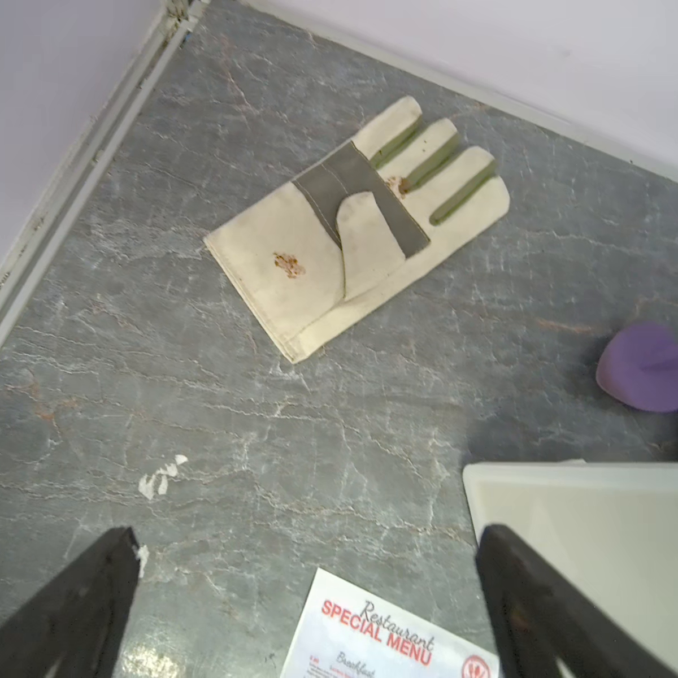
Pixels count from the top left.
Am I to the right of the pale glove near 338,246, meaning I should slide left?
no

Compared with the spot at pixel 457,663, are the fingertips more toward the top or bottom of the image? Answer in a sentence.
The fingertips are closer to the top edge than the spot at pixel 457,663.

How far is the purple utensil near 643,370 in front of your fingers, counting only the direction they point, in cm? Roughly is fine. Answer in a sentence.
The forward offset of the purple utensil near 643,370 from the gripper's fingertips along the approach axis is 21 cm.

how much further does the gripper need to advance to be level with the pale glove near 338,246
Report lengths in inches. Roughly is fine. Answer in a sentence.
The forward distance from the fingertips along the gripper's pointing direction to the pale glove near 338,246 is 11 in.

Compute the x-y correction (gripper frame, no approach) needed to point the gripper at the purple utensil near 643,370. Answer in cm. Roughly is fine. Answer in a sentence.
Aligning the claw with the purple utensil near 643,370 in the tool frame takes 29 cm right and 8 cm down.

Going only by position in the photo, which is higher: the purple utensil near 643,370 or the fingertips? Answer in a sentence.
In the photo, the purple utensil near 643,370 appears higher than the fingertips.

